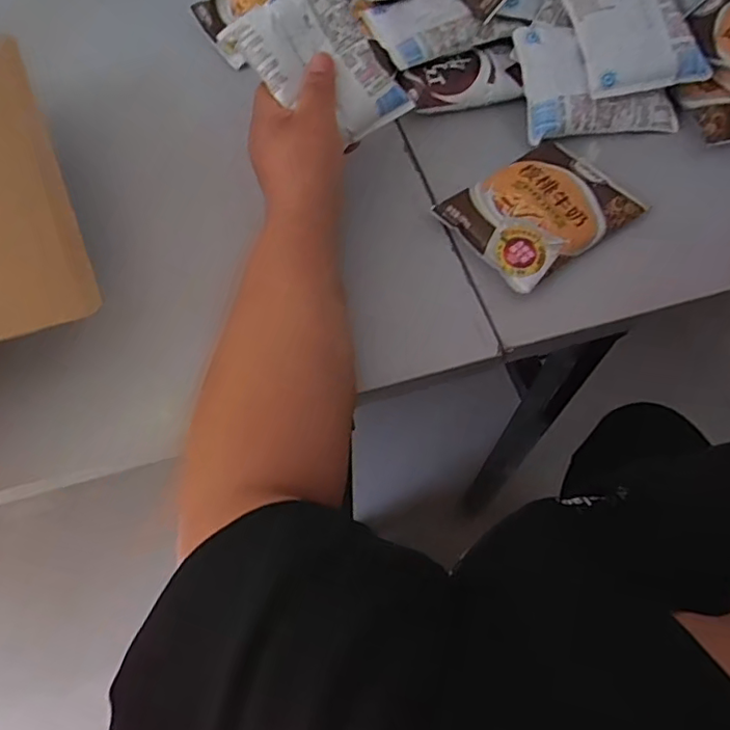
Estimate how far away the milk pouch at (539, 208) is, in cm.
46.8
